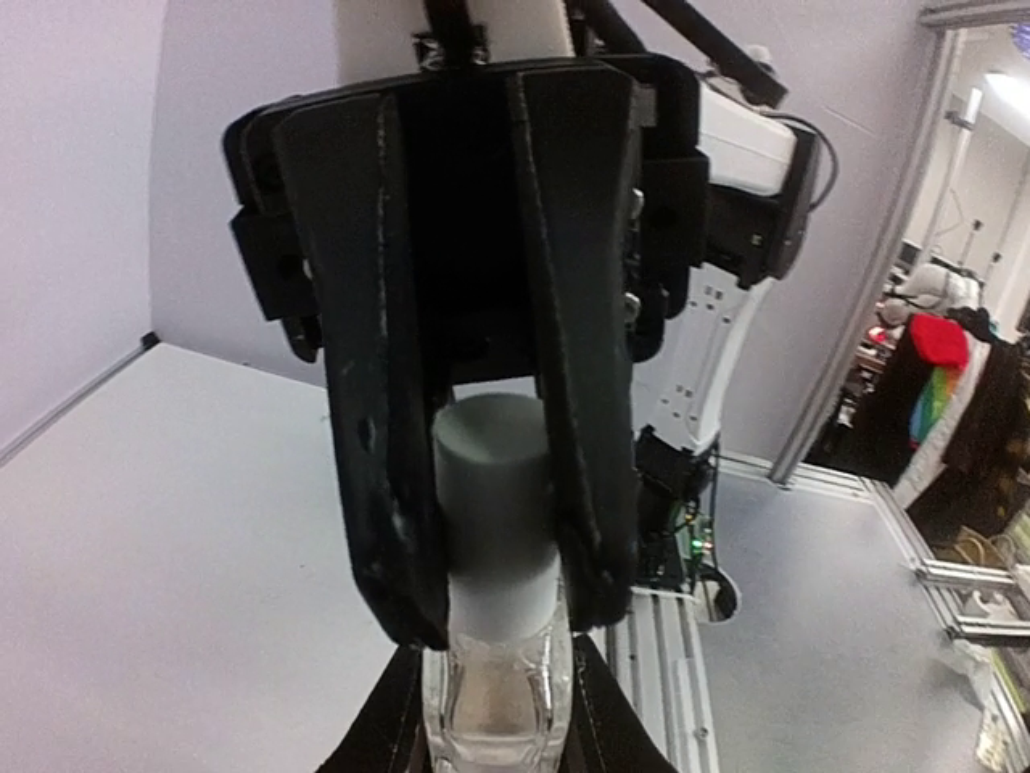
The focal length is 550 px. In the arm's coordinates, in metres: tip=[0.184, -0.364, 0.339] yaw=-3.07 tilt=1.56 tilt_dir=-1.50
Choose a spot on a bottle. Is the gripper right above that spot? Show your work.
Bottle: at (491, 709)
Where the gripper would land: (503, 654)
Offset right in the image ≈ -0.005 m
Offset up in the image ≈ -0.023 m
Image right, in the arm's axes = (cos(yaw), sin(yaw)) = (cos(-3.07), sin(-3.07)) = (-0.997, -0.072)
Image up, in the arm's axes = (-sin(yaw), cos(yaw)) = (0.072, -0.997)
Move = offset right × image right + offset up × image up = -0.005 × (-0.997, -0.072) + (-0.023) × (0.072, -0.997) = (0.003, 0.023) m
Goal = tip + move = (0.184, -0.364) + (0.003, 0.023) = (0.187, -0.341) m
Length of the move = √(0.003² + 0.023²) = 0.023 m
Lined up (within 0.02 m)? 0.023 ≥ 0.02, so no
